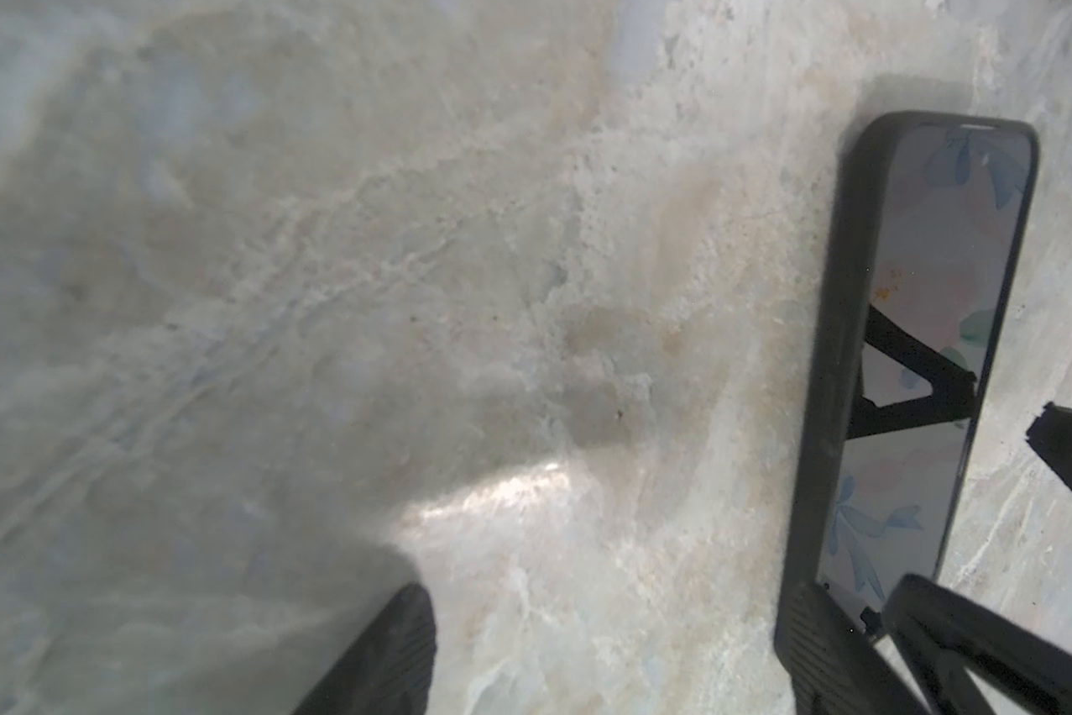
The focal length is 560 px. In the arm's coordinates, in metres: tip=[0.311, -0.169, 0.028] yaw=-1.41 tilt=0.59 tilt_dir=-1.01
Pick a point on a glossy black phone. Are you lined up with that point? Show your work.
Glossy black phone: at (935, 188)
Where the gripper would land: (552, 547)
Offset right in the image ≈ 0.096 m
Offset up in the image ≈ 0.061 m
Image right, in the arm's axes = (cos(yaw), sin(yaw)) = (cos(-1.41), sin(-1.41)) = (0.160, -0.987)
Image up, in the arm's axes = (-sin(yaw), cos(yaw)) = (0.987, 0.160)
Move = offset right × image right + offset up × image up = 0.096 × (0.160, -0.987) + 0.061 × (0.987, 0.160) = (0.076, -0.085) m
Goal = tip + move = (0.311, -0.169) + (0.076, -0.085) = (0.387, -0.254) m
Distance to move = √(0.076² + (-0.085)²) = 0.114 m
Lined up (within 0.02 m)? 0.114 ≥ 0.02, so no
